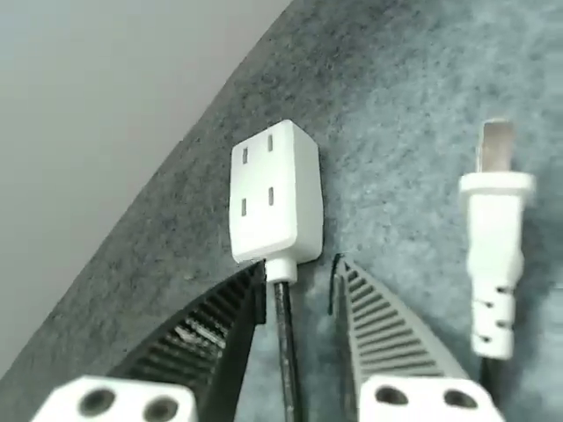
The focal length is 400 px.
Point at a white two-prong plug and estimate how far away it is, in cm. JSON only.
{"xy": [493, 255], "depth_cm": 8.5}
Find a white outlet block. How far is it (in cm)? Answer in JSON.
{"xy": [272, 193], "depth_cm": 13.2}
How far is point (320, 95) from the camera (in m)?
0.17
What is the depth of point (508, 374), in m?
0.09
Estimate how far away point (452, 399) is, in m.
0.07
